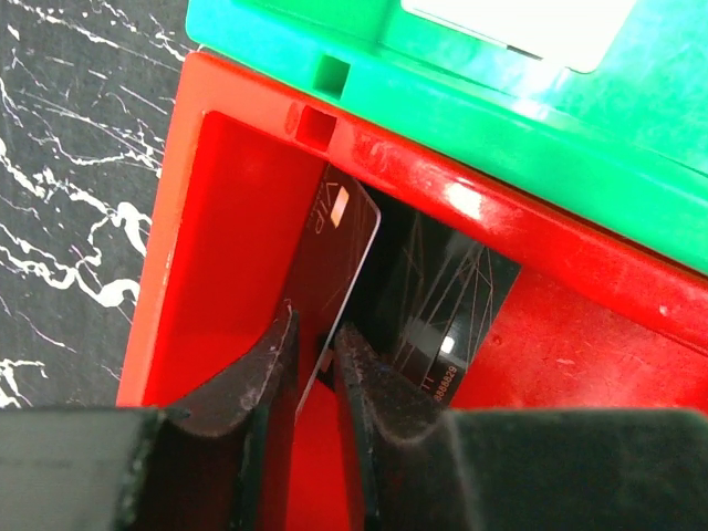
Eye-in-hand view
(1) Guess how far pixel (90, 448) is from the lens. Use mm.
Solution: Approximately 31 mm
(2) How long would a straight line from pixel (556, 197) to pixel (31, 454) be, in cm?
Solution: Approximately 7.3 cm
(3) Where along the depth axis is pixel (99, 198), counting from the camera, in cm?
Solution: Approximately 22.8 cm
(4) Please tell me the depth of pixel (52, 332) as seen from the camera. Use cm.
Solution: Approximately 27.7 cm
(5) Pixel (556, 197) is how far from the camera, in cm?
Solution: Approximately 7.6 cm
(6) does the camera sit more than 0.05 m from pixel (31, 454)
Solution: No
